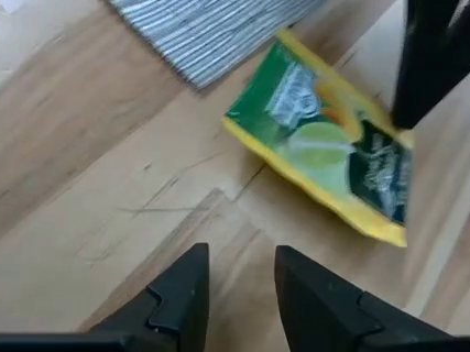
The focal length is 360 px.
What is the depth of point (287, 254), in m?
0.097
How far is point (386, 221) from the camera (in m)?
0.125
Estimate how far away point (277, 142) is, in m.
0.124
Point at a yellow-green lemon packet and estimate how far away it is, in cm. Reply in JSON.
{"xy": [321, 133], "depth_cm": 13.0}
